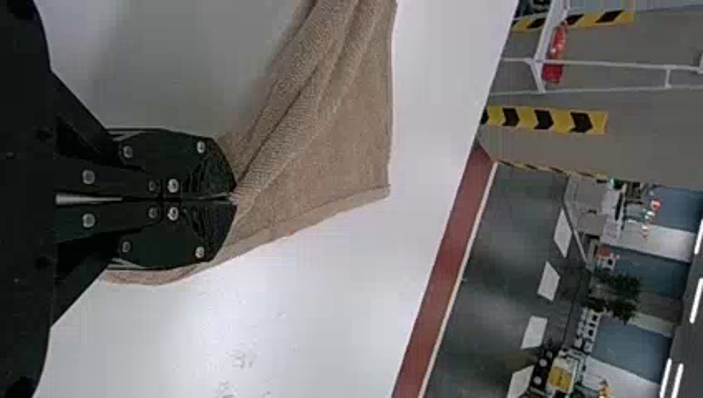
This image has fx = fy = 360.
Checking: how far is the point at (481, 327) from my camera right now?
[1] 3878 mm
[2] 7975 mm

[1]

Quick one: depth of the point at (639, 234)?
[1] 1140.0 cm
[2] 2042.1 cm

[1]

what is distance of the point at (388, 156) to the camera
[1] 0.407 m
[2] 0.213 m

[1]

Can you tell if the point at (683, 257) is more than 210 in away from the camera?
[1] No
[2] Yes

[2]

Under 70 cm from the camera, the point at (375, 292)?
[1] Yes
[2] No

[1]

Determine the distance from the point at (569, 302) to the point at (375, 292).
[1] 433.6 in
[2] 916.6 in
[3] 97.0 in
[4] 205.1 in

[1]

